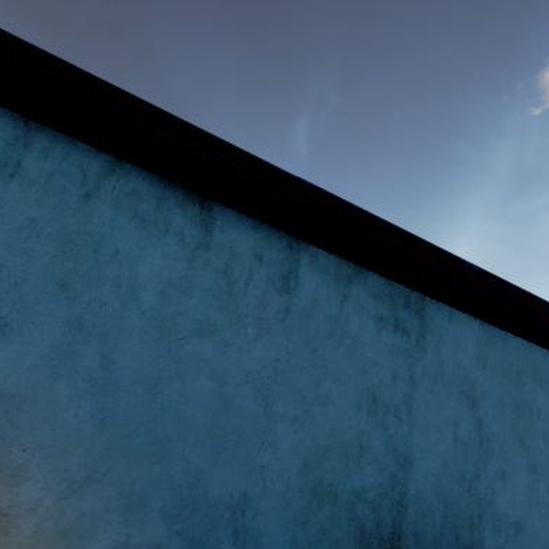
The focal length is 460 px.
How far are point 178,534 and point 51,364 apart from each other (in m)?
0.78

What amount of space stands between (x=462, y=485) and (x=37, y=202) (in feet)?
7.72

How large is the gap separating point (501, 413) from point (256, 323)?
1.54 meters

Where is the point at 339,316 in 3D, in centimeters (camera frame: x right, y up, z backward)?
(31, -22, -224)

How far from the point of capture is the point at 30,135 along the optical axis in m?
1.84

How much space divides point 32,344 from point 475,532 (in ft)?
7.33

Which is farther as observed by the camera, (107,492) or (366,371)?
(366,371)

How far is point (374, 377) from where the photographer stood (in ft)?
7.25

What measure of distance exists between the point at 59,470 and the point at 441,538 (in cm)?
177

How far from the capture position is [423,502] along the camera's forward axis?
2095mm

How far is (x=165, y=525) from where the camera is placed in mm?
1549

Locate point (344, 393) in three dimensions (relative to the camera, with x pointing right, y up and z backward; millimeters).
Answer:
(327, -568, -2101)

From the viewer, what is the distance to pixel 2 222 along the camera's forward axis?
1671 mm

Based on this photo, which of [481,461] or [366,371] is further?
[481,461]

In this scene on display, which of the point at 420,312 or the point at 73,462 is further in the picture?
the point at 420,312

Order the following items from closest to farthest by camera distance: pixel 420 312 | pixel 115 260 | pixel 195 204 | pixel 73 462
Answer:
1. pixel 73 462
2. pixel 115 260
3. pixel 195 204
4. pixel 420 312

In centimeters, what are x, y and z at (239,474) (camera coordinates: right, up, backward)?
(-14, -82, -174)

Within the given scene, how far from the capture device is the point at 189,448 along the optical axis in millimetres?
1688

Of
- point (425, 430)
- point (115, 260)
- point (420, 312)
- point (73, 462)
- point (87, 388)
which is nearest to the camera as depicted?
point (73, 462)

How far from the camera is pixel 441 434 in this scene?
228cm

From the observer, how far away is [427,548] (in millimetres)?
2021

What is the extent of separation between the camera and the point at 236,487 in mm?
1718

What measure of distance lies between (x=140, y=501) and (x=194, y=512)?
0.21 meters
